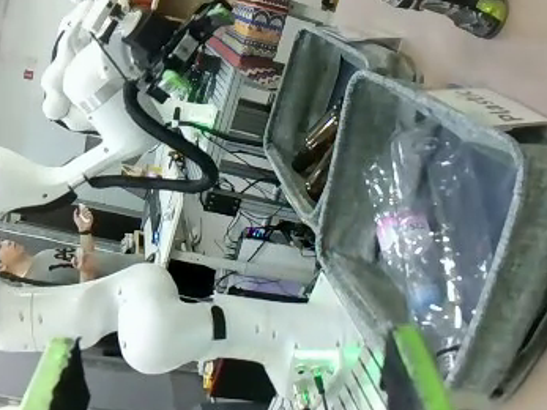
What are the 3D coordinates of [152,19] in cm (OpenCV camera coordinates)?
(-15.2, -23.5, 68.2)

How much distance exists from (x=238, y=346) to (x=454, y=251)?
512 mm

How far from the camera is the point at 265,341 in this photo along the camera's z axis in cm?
95.7

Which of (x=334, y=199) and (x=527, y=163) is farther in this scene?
(x=334, y=199)

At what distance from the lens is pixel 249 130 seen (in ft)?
8.34

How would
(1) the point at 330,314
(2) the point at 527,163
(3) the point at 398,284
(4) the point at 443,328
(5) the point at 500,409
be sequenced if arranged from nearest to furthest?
(2) the point at 527,163
(5) the point at 500,409
(4) the point at 443,328
(3) the point at 398,284
(1) the point at 330,314

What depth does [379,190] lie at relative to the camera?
64.4 centimetres

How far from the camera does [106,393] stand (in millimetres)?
3938

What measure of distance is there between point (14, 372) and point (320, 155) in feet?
12.03

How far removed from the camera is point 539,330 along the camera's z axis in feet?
1.29

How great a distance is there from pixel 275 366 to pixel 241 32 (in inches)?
58.05

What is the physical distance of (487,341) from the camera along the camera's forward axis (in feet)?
1.26

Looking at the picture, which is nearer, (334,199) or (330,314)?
(334,199)

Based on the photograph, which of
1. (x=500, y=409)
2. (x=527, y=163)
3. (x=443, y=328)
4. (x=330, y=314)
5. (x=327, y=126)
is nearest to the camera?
(x=527, y=163)

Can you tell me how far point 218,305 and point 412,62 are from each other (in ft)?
1.70

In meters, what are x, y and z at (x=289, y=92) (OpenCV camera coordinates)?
(0.027, -0.184, 0.920)

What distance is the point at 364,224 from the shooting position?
2.141 feet

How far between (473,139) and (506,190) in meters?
0.11

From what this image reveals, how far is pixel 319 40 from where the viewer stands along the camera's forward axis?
887mm

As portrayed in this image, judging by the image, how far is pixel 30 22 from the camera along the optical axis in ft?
16.44

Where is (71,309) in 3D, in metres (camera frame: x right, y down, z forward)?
(-0.324, 0.173, 0.870)

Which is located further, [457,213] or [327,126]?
[327,126]

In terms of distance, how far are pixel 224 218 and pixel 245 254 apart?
19.5 centimetres
